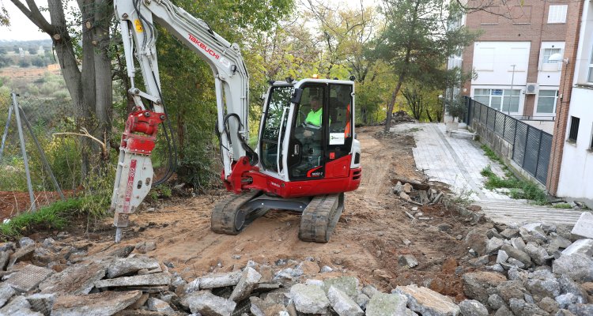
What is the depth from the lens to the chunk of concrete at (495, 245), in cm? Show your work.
Edge pixels: (486, 242), (503, 242)
Actual span across the view ≈ 23.2 cm
Span in the image = 503 - 486 = 17 px
Focal length ≈ 460 px
Distance = focal length · actual span / span in the image = 460 · 23.2 / 17 = 627.8 cm
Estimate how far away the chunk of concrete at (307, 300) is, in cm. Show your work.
Edge pixels: (291, 299), (328, 299)
Actual span across the view ≈ 36.7 cm
Span in the image = 328 - 291 = 37 px
Distance = focal length · actual span / span in the image = 460 · 36.7 / 37 = 456.3 cm
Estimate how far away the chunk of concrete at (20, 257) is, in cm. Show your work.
Edge pixels: (7, 269), (34, 245)
Actual span across the view ≈ 44.4 cm
Span in the image = √((34 - 7)² + (269 - 245)²) = 36 px
Distance = focal length · actual span / span in the image = 460 · 44.4 / 36 = 567.3 cm
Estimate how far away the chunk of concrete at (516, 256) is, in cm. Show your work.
Edge pixels: (501, 246), (531, 264)
Actual span across the view ≈ 44.1 cm
Span in the image = √((531 - 501)² + (264 - 246)²) = 35 px
Distance = focal length · actual span / span in the image = 460 · 44.1 / 35 = 579.6 cm
